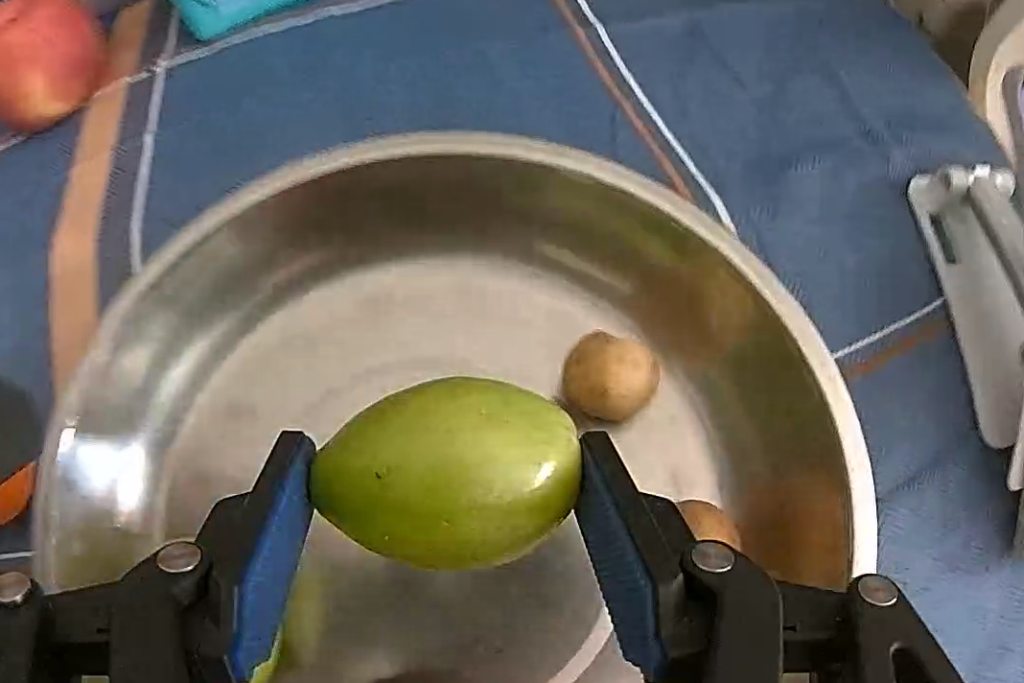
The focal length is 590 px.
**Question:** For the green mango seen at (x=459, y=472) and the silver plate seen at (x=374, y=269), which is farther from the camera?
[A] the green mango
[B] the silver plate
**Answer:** B

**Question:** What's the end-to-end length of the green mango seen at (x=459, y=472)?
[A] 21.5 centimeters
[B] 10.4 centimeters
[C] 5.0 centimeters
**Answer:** C

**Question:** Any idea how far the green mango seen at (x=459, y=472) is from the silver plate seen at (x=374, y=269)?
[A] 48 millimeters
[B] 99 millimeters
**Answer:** B

